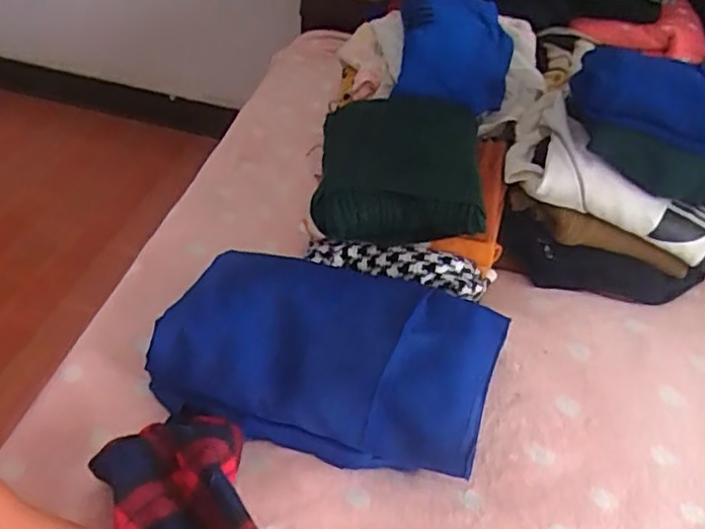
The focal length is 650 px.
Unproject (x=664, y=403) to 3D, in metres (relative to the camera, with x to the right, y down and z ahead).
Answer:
(0.329, 0.147, 0.686)

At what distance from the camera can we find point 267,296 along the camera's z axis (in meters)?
0.718

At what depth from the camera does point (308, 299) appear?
2.345ft

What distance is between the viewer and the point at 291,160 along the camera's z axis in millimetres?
1012

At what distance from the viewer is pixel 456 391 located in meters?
0.579

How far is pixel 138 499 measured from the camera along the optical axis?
1.815ft

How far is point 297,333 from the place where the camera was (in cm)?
67.6

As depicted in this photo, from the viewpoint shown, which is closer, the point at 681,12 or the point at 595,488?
the point at 595,488

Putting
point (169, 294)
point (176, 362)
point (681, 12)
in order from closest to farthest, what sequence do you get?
point (176, 362), point (169, 294), point (681, 12)

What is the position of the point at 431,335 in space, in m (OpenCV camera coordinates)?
(0.076, 0.069, 0.634)

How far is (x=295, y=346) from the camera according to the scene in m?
0.667

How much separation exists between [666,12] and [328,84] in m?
0.545

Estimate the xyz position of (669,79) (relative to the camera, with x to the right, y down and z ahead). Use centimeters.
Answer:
(34.3, -20.0, 70.6)

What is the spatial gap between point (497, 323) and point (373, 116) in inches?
11.47

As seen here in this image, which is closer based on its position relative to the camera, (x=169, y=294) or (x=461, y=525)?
(x=461, y=525)

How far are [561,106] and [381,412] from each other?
44.9 cm

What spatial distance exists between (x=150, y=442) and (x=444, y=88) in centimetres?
59.6

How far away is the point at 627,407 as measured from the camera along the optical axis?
26.79 inches

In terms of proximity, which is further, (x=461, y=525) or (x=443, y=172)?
(x=443, y=172)

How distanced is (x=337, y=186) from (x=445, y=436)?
0.977ft

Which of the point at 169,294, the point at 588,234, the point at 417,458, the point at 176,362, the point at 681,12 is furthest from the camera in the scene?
the point at 681,12

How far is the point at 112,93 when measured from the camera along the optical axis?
1.934 m

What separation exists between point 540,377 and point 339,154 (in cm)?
33.8
